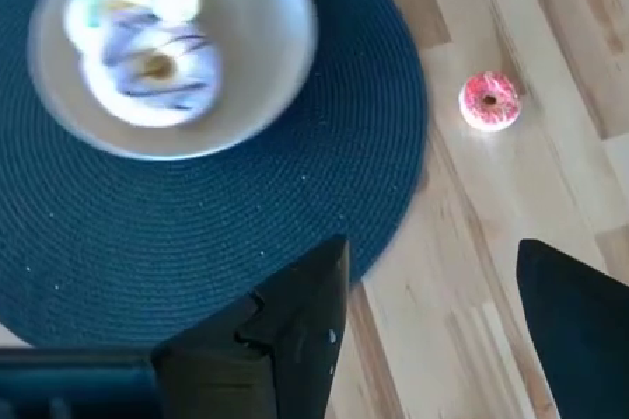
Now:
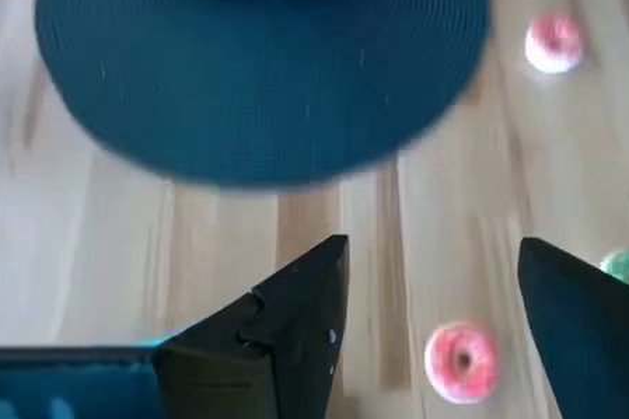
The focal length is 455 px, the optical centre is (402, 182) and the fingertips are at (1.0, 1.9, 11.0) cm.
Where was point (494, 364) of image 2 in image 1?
out of view
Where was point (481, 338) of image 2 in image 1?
out of view
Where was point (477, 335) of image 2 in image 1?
out of view
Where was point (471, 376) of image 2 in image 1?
out of view
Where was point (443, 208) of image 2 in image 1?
[420, 318]
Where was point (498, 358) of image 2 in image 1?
out of view
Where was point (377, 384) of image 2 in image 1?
out of view
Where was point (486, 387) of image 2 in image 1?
out of view
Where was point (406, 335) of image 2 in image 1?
out of view
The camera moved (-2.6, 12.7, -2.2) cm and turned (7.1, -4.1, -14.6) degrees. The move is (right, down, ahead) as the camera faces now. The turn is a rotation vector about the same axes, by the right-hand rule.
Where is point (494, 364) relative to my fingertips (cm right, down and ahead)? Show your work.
In image 1: out of view, so can't triangulate
Depth by eye ≈ 30.7 cm
Right of the camera ≈ 6.3 cm
Down from the camera ≈ 12.4 cm
From the fingertips = (right, down, depth) - fingertips = (6.3, 12.4, 30.7) - (1.0, 1.9, 11.0) = (5.3, 10.5, 19.7) cm
If I closed now, would that point be between the fingertips? no
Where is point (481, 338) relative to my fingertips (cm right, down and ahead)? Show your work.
In image 1: out of view, so can't triangulate
Depth by eye ≈ 30.4 cm
Right of the camera = (x - centre x) * depth / focal length = (481 - 402) * 30.4 / 455 = 5.3 cm
Down from the camera = (y - centre y) * depth / focal length = (338 - 182) * 30.4 / 455 = 10.4 cm
From the fingertips = (right, down, depth) - fingertips = (5.3, 10.4, 30.4) - (1.0, 1.9, 11.0) = (4.3, 8.5, 19.4) cm
If I closed now, would that point be between the fingertips? no
